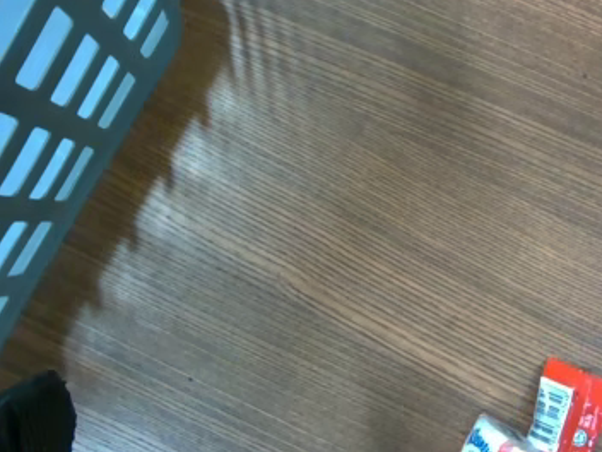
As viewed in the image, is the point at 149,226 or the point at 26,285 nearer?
the point at 26,285

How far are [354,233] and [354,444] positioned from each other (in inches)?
4.11

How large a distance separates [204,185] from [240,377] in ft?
0.33

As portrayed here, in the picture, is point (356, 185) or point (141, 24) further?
point (356, 185)

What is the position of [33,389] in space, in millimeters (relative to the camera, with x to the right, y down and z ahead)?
(-41, 25, 90)

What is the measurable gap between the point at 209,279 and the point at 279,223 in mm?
46

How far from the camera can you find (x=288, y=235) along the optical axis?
288 mm

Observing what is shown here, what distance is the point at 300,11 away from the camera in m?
0.29

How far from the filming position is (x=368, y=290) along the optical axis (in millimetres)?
282

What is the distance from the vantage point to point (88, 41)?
0.653ft

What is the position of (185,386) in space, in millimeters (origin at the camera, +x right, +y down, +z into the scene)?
(-57, 80, 288)

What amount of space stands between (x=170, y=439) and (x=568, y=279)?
21.6 centimetres

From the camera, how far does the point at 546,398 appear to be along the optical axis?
0.871 ft

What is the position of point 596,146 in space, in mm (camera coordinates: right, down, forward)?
(154, -41, 275)

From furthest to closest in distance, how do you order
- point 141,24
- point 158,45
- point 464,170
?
point 464,170 → point 158,45 → point 141,24

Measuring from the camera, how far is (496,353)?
27.3cm

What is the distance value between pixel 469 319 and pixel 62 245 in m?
0.21

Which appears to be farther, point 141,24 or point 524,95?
point 524,95

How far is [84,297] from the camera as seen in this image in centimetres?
29.7

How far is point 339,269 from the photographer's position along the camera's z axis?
0.932 feet

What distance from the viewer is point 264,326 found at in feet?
0.94

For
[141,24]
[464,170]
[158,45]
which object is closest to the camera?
[141,24]

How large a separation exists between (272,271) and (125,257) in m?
0.08
